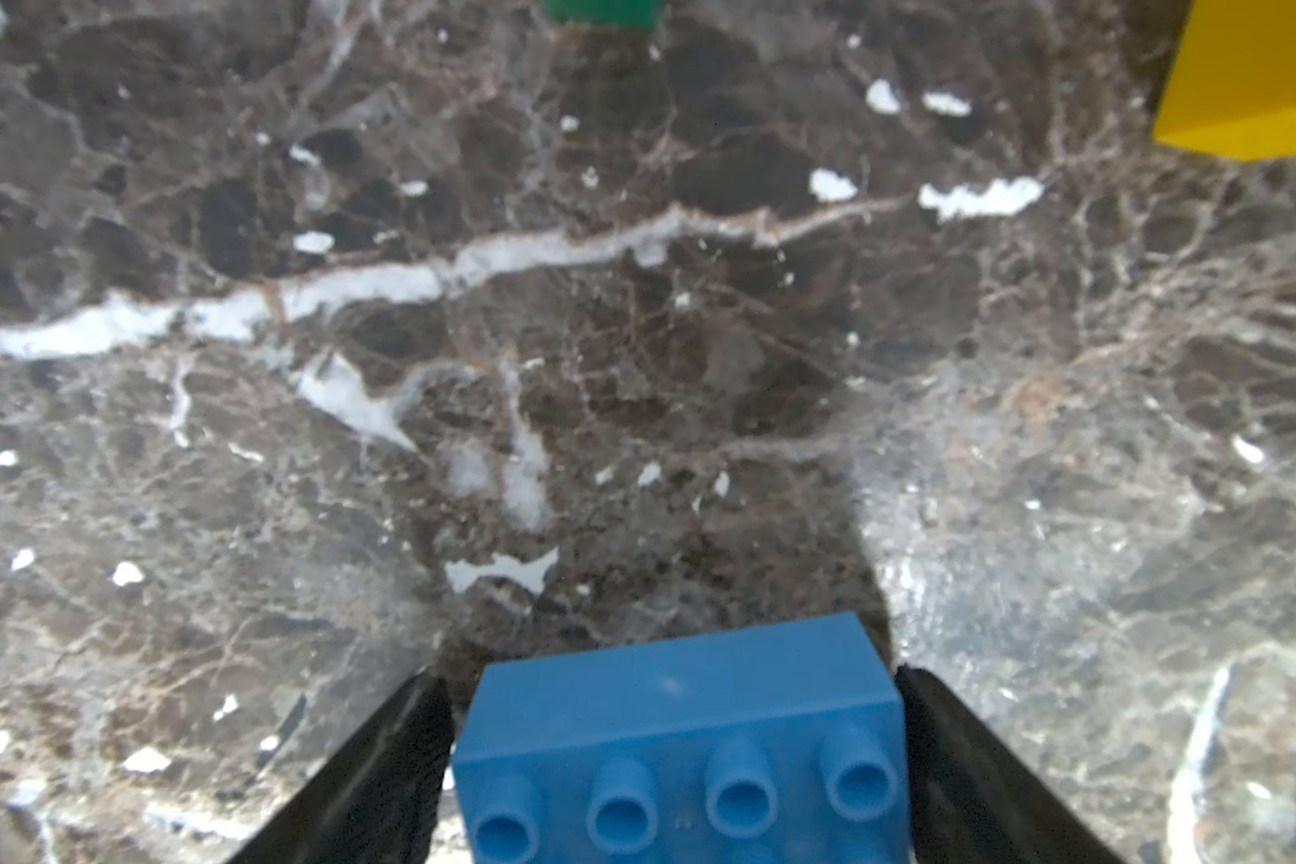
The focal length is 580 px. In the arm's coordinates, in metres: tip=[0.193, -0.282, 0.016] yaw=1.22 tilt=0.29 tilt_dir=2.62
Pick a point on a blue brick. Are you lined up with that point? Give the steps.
Blue brick: at (680, 759)
Going straight down, the gripper lands at: (661, 694)
Error right in the image ≈ 0.002 m
Error up in the image ≈ 0.004 m
Image right, in the arm's axes = (cos(yaw), sin(yaw)) = (cos(1.22), sin(1.22)) = (0.344, 0.939)
Image up, in the arm's axes = (-sin(yaw), cos(yaw)) = (-0.939, 0.344)
Move = error right × image right + error up × image up = 0.002 × (0.344, 0.939) + 0.004 × (-0.939, 0.344) = (-0.003, 0.003) m
Target = tip + move = (0.193, -0.282) + (-0.003, 0.003) = (0.190, -0.279) m
Distance to move = √((-0.003)² + 0.003²) = 0.004 m
Lined up (within 0.02 m)? 0.004 < 0.02, so yes
